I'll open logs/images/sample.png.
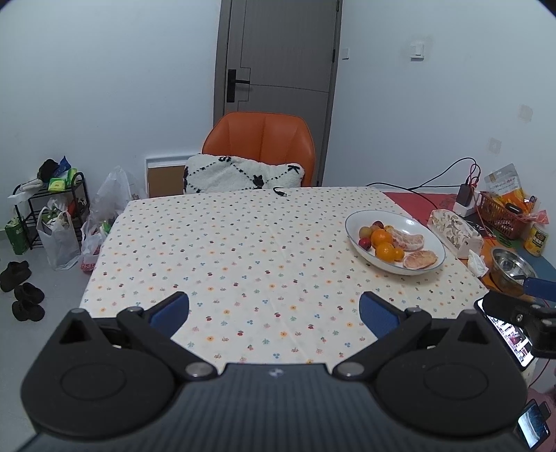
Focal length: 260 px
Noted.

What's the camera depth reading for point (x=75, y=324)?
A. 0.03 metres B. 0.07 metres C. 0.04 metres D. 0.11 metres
B

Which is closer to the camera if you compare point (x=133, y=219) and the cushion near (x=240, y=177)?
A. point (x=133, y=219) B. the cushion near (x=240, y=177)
A

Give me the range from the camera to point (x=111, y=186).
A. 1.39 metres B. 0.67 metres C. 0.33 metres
A

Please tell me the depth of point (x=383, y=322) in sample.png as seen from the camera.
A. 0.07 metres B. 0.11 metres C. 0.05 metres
B

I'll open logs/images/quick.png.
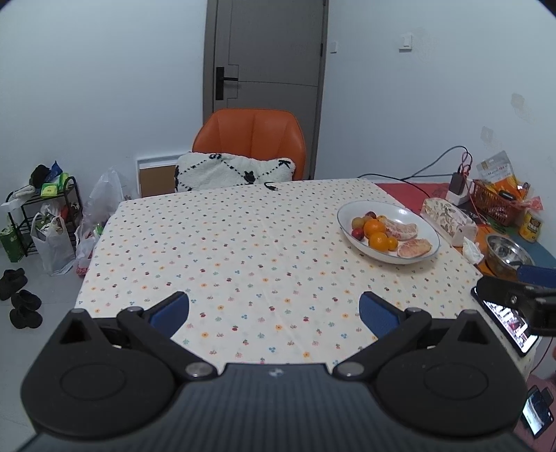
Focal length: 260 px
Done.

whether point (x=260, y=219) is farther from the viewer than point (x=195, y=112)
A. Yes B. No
B

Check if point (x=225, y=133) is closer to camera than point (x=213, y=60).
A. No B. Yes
B

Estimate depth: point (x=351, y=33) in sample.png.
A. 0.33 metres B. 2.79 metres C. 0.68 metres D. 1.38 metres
D

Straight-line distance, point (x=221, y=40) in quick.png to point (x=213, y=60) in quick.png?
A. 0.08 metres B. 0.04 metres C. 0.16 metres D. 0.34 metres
C

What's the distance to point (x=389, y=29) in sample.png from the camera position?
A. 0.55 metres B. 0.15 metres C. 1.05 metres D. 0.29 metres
C

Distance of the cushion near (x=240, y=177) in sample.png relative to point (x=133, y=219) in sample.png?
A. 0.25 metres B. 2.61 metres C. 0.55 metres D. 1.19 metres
C

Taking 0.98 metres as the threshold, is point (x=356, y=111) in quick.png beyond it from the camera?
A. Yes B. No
A

